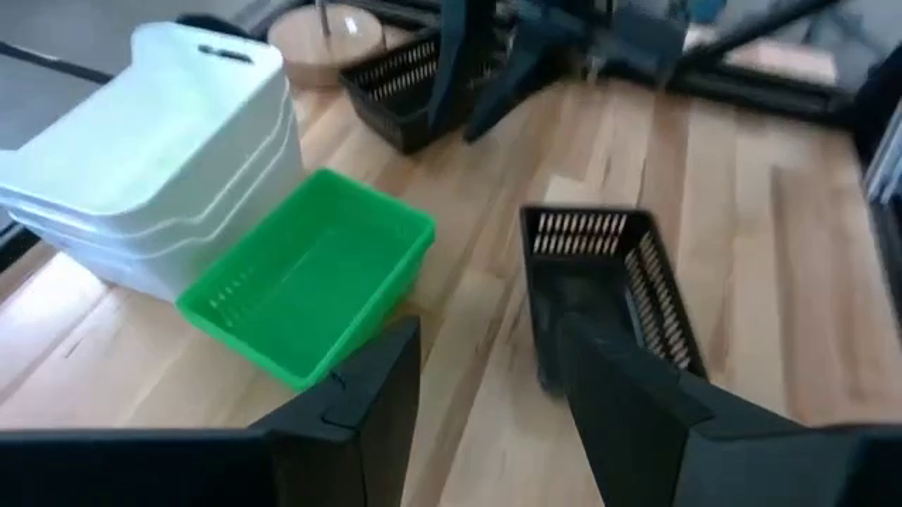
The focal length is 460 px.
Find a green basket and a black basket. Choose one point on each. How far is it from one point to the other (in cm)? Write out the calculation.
Green basket: at (296, 296), depth ≈ 38.4 cm
Black basket: at (599, 275), depth ≈ 41.6 cm
Gap in the image plane ≈ 26.6 cm
Depth gap = 41.6 - 38.4 = 3.2 cm
Straight-line distance = √(gap in the image plane² + depth gap²) = √(26.6² + 3.2²) = 26.8 cm
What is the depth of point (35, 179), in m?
0.336
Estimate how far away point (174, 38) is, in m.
0.399
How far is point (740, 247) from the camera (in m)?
0.442
